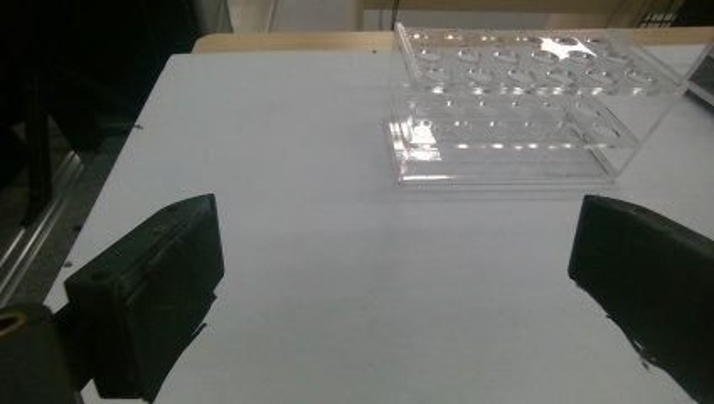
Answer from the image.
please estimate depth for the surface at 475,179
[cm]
24.9 centimetres
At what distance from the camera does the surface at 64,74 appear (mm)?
1086 millimetres
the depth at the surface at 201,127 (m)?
0.278 metres
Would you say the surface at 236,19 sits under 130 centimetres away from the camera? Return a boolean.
False
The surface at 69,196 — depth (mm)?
1138 millimetres
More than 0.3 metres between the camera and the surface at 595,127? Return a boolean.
False
